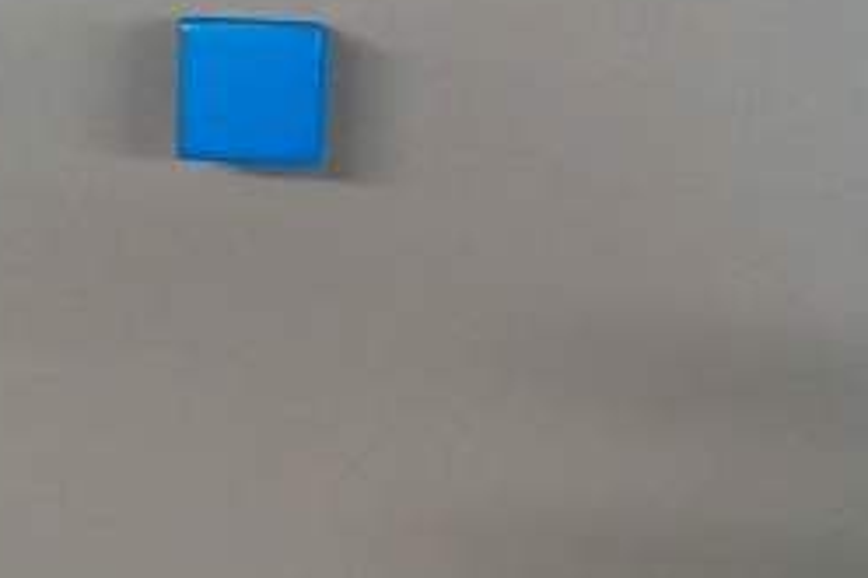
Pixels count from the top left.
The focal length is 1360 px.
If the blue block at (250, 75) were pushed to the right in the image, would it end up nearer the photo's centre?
Yes.
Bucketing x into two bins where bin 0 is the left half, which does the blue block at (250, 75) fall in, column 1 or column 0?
Column 0.
